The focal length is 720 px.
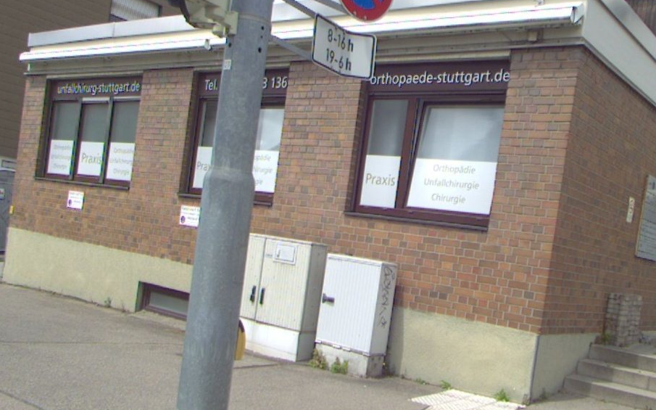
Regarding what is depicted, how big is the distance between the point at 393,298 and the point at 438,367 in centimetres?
90

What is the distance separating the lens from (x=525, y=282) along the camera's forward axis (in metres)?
7.20

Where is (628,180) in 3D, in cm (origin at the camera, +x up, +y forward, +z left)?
(29, 852, -364)

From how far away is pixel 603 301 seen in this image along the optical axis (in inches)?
325

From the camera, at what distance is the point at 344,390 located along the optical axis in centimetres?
715

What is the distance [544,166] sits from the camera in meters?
7.20

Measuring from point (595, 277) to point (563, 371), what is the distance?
1.16 meters

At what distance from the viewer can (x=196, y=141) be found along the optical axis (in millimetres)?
11075

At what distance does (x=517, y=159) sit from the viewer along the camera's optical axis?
7.39m

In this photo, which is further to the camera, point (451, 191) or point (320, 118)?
point (320, 118)

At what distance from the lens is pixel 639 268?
9.15 m

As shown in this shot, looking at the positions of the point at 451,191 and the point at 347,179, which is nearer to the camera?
the point at 451,191

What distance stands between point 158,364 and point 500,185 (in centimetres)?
405

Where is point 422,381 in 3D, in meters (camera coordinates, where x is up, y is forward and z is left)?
(-1.89, 7.79, -1.07)

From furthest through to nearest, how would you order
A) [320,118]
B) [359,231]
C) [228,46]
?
[320,118]
[359,231]
[228,46]

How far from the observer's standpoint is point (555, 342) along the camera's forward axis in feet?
23.9

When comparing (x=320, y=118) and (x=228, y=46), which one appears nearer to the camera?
(x=228, y=46)

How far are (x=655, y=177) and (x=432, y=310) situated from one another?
3.85 m

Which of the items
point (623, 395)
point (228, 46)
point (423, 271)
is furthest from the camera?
point (423, 271)

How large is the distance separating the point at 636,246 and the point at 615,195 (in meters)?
1.19

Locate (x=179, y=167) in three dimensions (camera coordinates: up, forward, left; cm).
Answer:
(52, 1105, 222)

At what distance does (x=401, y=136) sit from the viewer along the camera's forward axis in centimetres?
875

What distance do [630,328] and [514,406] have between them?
8.01ft
